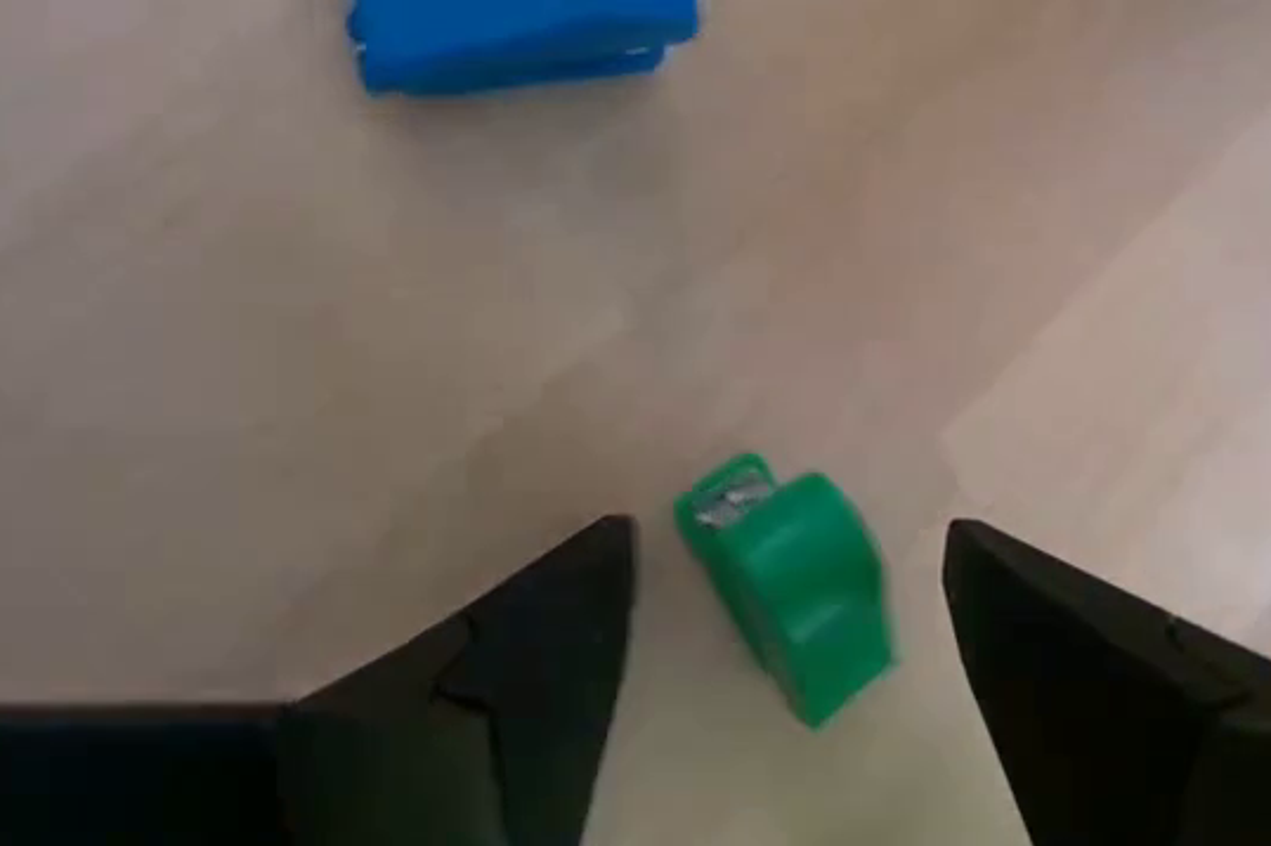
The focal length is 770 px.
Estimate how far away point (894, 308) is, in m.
0.123
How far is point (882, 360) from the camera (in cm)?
12.3
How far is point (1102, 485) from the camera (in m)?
0.148
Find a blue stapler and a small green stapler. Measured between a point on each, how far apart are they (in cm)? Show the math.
Blue stapler: pixel (523, 38), depth ≈ 8.0 cm
Small green stapler: pixel (785, 589), depth ≈ 9.7 cm
Gap in the image plane ≈ 6.7 cm
Depth gap = 9.7 - 8.0 = 1.7 cm
Straight-line distance = √(gap in the image plane² + depth gap²) = √(6.7² + 1.7²) = 6.9 cm
